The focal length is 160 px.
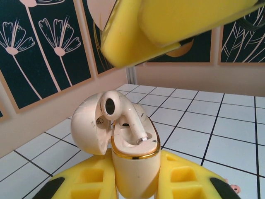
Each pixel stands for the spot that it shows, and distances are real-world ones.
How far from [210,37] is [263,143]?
455mm

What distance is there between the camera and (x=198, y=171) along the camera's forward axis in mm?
67

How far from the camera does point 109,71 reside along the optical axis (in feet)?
2.663

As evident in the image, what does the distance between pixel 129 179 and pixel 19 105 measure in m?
0.547

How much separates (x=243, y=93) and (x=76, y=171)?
78.3 cm

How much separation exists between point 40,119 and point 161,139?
16.00 inches

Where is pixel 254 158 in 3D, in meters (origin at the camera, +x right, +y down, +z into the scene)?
(0.268, 0.126, 0.355)

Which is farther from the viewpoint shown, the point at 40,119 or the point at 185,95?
the point at 185,95

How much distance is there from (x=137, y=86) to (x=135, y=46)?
2.596ft

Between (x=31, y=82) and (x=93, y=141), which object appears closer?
(x=93, y=141)

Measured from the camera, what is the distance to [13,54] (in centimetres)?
46.5

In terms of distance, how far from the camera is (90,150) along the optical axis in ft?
0.224

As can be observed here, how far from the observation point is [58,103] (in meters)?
0.604

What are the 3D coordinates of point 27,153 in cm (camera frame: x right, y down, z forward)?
(-30.2, 15.5, 47.3)

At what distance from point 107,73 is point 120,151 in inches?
30.03

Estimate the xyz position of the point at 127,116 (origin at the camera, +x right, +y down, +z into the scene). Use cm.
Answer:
(-0.2, 0.8, 8.0)

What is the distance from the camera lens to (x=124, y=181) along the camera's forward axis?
68 millimetres

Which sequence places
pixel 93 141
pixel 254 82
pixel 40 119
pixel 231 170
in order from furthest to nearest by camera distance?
pixel 254 82 > pixel 40 119 > pixel 231 170 > pixel 93 141

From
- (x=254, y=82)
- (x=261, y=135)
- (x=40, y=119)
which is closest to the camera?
(x=261, y=135)

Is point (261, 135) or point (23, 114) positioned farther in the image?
point (23, 114)

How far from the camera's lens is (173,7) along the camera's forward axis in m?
0.056

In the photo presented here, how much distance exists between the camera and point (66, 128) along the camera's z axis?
573mm

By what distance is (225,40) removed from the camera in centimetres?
64.3
